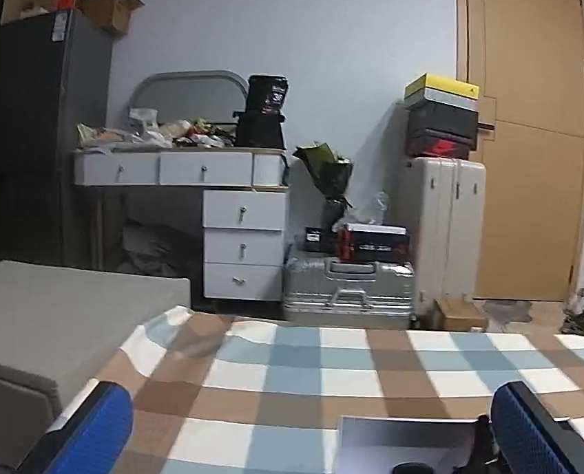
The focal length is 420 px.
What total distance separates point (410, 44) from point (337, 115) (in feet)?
1.861

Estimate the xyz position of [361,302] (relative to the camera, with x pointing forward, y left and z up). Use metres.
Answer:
(1.501, -0.249, -0.235)

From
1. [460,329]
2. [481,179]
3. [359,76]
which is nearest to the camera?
[460,329]

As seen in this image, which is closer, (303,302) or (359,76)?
(303,302)

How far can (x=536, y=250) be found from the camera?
7.099 feet

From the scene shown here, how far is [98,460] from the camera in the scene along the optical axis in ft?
0.268

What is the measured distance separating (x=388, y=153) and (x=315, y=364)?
179.8 cm

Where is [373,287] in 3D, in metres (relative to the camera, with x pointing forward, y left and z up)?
(1.492, -0.292, -0.179)

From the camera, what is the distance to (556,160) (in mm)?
2076

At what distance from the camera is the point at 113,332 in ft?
1.421

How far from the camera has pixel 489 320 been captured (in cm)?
188.6

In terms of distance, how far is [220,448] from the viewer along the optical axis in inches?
12.54

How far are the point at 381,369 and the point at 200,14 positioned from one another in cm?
216.3

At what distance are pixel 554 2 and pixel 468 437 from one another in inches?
106.82

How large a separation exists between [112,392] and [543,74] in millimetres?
2611

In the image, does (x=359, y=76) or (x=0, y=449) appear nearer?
(x=0, y=449)

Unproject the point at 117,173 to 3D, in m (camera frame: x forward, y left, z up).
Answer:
(1.718, 0.756, 0.282)

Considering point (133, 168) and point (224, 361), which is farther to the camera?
point (133, 168)

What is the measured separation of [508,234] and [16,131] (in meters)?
2.626

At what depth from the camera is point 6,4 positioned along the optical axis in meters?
1.616

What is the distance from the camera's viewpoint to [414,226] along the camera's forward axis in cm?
173.6

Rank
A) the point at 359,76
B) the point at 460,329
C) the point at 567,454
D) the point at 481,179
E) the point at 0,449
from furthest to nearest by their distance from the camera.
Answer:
the point at 359,76 → the point at 481,179 → the point at 460,329 → the point at 0,449 → the point at 567,454

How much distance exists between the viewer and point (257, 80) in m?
1.690
